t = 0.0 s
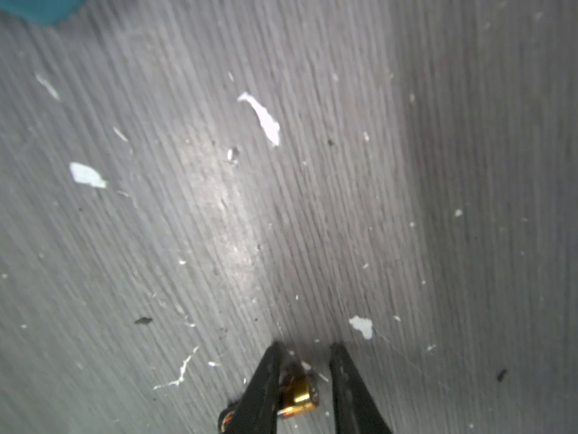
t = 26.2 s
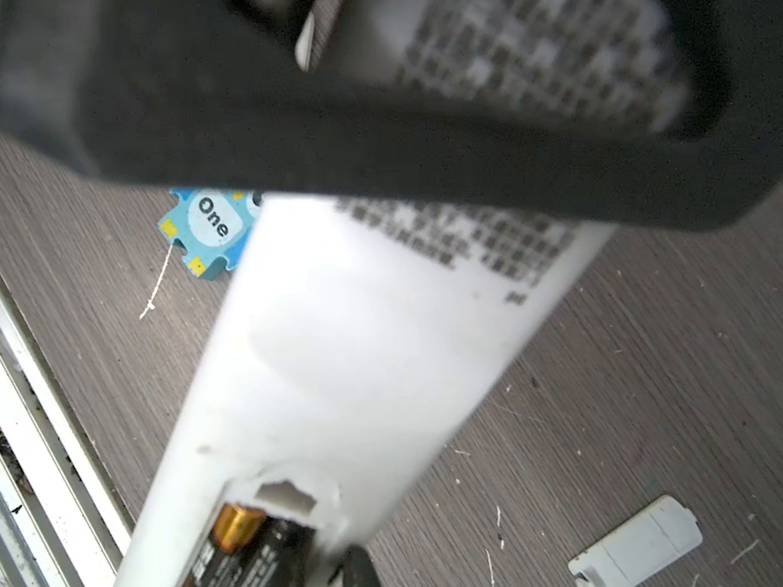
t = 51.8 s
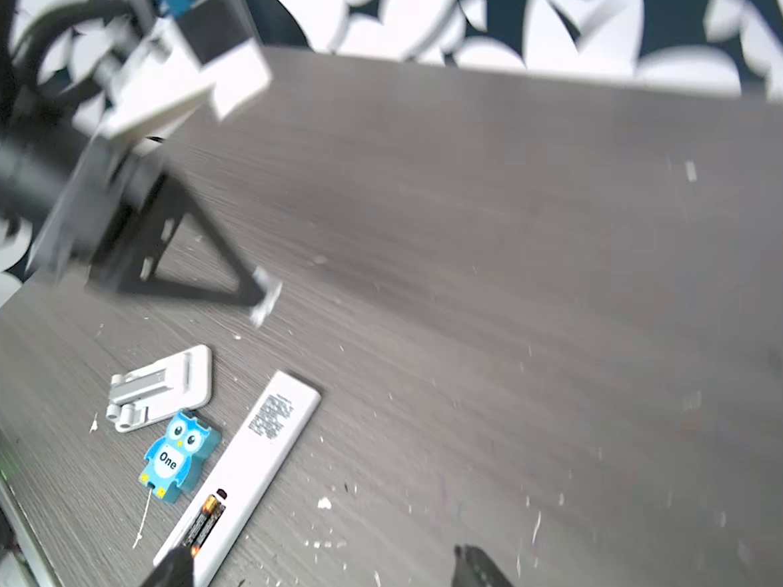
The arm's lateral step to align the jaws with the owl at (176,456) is thirteen centimetres left.
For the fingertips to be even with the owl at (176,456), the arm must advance twenty-five centimetres.
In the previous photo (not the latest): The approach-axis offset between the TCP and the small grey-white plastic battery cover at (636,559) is eight centimetres.
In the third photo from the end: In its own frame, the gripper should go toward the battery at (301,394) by zero centimetres left and one centimetre down.
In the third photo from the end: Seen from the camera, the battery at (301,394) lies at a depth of nine centimetres.
